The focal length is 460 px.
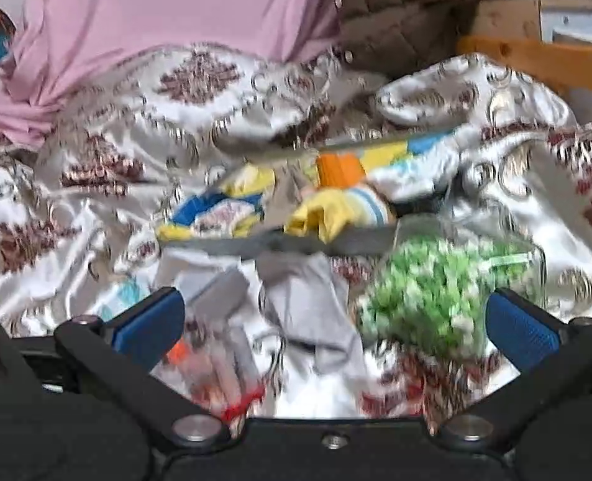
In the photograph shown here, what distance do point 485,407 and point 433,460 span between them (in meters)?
0.01

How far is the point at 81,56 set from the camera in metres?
1.10

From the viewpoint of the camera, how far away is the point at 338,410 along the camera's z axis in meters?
0.34

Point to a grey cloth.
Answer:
(310,299)

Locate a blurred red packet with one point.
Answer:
[223,380]

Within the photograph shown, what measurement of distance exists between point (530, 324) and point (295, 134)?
83.4cm

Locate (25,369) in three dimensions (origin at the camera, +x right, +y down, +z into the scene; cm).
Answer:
(-5.0, 2.4, 7.2)

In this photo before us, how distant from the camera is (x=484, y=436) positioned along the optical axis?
0.06m

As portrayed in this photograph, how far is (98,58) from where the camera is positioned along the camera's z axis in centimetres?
110.1

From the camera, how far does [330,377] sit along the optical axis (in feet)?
1.21

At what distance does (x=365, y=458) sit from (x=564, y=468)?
0.084 feet

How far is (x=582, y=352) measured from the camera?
0.07m

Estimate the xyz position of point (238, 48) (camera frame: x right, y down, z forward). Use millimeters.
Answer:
(-172, -535, 1220)

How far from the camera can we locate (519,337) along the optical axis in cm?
10.4

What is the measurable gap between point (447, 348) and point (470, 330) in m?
0.02

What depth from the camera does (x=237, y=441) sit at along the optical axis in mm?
60

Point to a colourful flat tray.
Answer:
[229,224]
